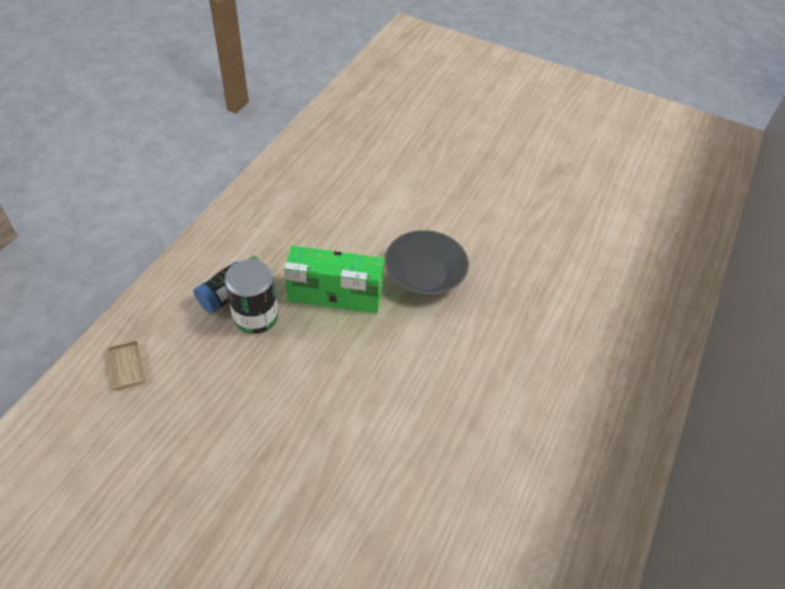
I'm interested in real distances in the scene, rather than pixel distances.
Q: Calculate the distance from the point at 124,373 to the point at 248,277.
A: 245 millimetres
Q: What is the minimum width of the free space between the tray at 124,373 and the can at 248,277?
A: 152 millimetres
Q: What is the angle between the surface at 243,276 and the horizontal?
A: 0 degrees
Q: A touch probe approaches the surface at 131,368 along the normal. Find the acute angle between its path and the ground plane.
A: 90 degrees
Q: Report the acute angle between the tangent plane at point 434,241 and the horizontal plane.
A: 46 degrees
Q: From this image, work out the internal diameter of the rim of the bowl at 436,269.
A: 139 millimetres
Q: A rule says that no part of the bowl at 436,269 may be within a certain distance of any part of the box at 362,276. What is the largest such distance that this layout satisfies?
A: 11 millimetres
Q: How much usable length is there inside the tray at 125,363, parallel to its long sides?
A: 75 millimetres
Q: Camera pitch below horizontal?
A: 52 degrees
